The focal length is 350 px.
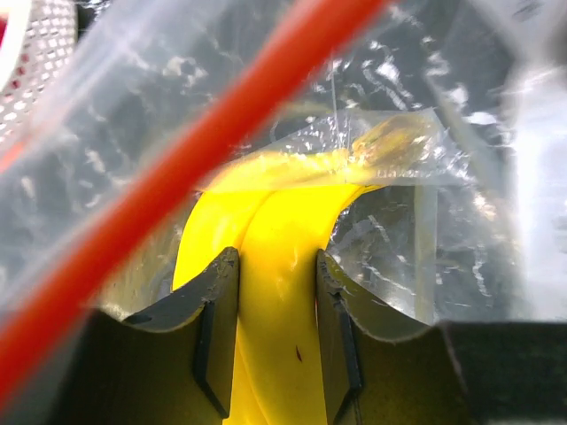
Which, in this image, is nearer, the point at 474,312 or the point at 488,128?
the point at 474,312

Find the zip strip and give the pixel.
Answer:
(205, 141)

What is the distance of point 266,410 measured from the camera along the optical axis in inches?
5.18

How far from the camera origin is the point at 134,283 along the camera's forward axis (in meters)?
0.286

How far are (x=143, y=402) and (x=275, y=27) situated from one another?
345 mm

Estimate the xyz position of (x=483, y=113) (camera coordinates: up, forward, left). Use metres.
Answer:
(0.084, 0.281, -0.163)

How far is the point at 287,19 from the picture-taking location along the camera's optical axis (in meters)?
0.327

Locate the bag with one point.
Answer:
(398, 204)

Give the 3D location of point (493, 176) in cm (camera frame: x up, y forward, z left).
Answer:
(3.1, 26.8, -16.4)

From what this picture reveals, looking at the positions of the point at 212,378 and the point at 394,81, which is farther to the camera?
the point at 394,81

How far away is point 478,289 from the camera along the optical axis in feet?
0.823

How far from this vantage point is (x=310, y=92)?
1.002 ft

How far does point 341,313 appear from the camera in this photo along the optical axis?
0.275 ft

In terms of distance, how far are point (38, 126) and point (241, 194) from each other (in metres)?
0.259

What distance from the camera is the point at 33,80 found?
278 mm

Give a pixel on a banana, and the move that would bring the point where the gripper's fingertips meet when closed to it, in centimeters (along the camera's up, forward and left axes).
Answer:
(266, 230), offset (1.3, -0.5, 0.6)

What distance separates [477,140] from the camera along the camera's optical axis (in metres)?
0.276

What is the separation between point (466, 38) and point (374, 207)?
0.174 metres

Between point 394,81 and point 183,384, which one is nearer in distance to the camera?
point 183,384
